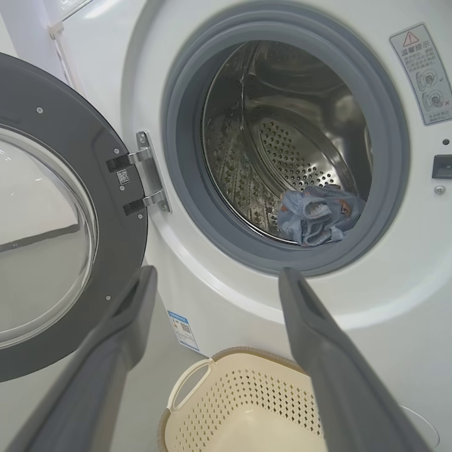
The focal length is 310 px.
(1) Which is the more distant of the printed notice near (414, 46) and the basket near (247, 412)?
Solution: basket
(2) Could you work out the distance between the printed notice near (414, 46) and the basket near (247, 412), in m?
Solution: 0.585
